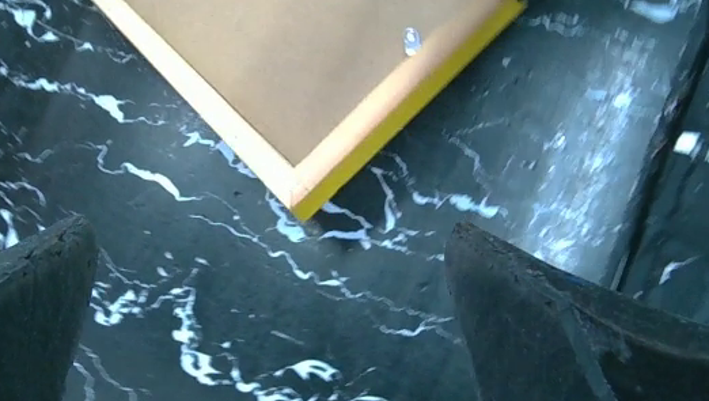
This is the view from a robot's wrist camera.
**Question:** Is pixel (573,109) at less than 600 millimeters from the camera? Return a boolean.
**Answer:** true

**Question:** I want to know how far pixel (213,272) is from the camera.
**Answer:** about 386 millimeters

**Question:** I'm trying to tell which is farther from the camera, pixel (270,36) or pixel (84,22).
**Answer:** pixel (84,22)

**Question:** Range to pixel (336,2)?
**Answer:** about 346 millimeters

